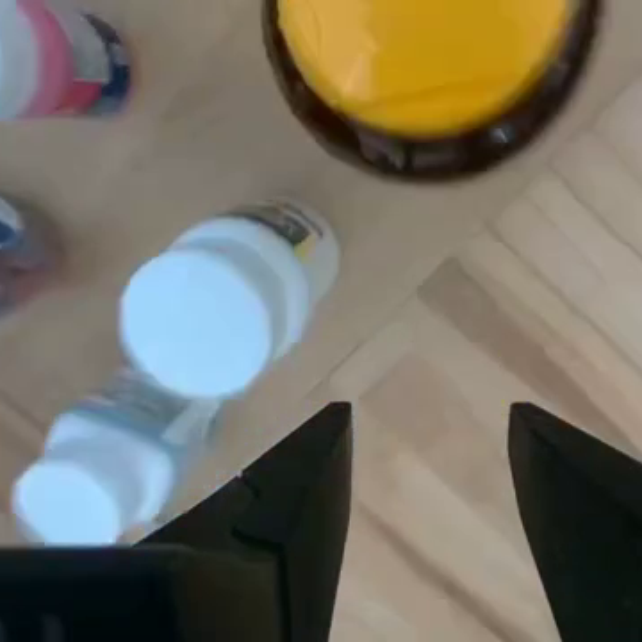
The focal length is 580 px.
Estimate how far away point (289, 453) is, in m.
0.081
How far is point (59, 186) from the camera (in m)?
0.245
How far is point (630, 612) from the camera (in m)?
0.065
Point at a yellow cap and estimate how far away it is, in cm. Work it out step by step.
Pixel: (419, 65)
Edges: (298, 68), (544, 68)
Apparent size = 544 − 298 = 246 px
Physical size ≈ 3.9 cm
Distance from the camera = focal length × physical size ÷ apparent size = 580 × 3.9 ÷ 246 = 9.2 cm
